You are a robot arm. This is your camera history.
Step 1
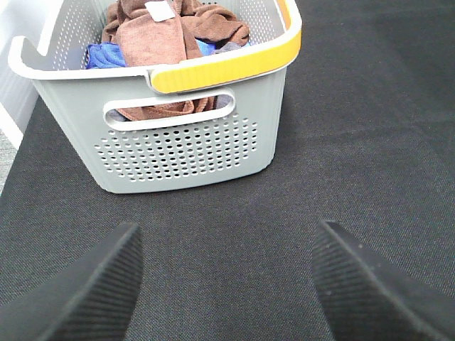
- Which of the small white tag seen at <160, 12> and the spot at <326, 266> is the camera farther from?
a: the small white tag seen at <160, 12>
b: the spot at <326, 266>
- a
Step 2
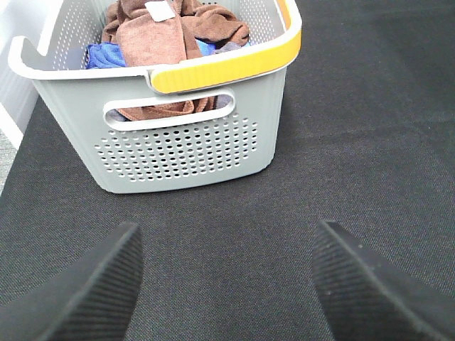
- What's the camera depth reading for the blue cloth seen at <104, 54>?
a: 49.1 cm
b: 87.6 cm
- a
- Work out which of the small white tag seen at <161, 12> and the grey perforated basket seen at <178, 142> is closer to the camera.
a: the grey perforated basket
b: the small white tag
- a
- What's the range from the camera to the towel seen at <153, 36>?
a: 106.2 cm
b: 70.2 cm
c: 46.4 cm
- c
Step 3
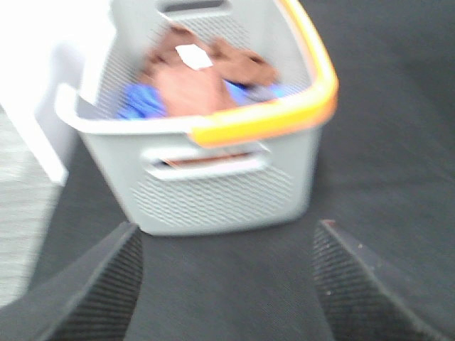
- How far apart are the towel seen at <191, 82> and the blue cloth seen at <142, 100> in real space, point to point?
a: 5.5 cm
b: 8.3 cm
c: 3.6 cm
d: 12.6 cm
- b
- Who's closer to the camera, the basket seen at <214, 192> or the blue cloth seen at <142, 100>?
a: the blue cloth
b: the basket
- b
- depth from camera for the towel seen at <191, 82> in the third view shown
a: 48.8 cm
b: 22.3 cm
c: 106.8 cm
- a
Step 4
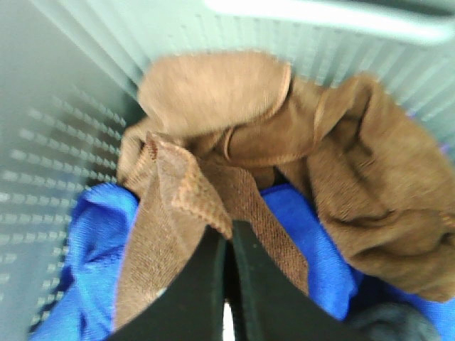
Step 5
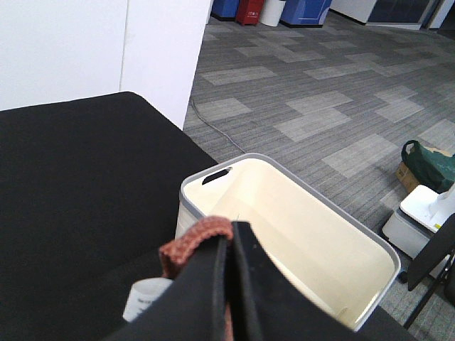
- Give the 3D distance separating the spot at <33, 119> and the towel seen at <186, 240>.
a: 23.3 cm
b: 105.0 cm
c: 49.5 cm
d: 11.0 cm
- b
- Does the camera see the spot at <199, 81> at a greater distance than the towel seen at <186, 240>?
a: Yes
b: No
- a
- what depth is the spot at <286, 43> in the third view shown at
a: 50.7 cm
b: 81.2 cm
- a
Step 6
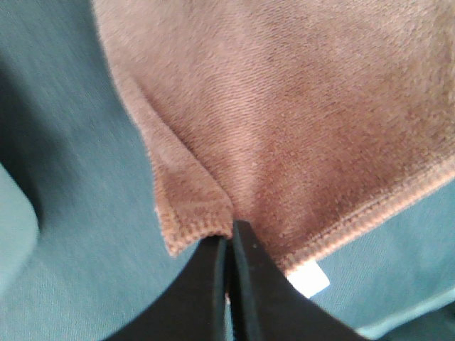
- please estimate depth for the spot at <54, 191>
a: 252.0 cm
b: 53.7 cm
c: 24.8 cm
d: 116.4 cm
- c
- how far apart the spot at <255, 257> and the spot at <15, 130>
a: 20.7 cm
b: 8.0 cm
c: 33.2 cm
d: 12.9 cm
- a
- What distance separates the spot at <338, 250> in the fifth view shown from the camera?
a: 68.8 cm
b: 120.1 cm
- a
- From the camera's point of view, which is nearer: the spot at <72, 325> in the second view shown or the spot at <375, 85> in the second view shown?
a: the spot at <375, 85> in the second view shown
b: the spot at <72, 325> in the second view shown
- b
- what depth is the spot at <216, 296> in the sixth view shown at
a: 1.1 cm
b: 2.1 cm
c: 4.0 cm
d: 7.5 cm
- d
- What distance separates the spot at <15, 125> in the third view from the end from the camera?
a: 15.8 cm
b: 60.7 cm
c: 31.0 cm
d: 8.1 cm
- a
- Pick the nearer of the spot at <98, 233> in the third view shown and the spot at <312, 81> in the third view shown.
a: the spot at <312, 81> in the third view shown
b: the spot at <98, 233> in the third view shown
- a
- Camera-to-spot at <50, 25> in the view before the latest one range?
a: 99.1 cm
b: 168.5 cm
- a
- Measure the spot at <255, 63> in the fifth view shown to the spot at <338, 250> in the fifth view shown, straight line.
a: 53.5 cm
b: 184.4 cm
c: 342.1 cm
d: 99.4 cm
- c
